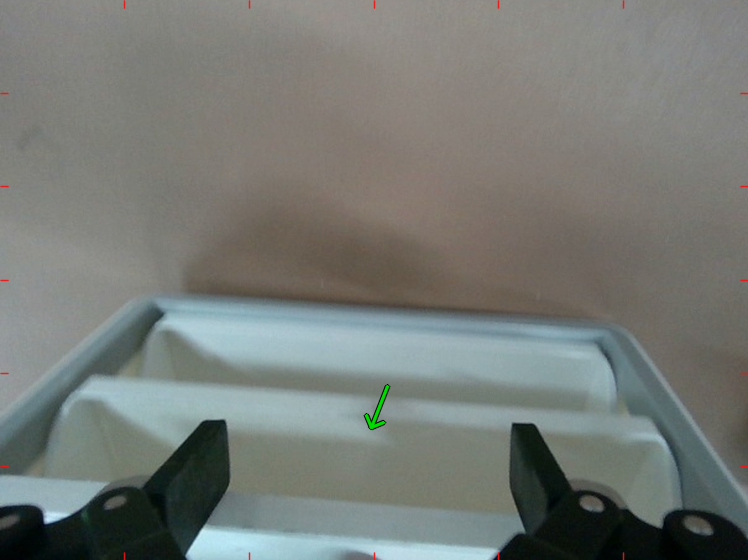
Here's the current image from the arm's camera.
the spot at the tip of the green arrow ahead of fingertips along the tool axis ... 4 cm
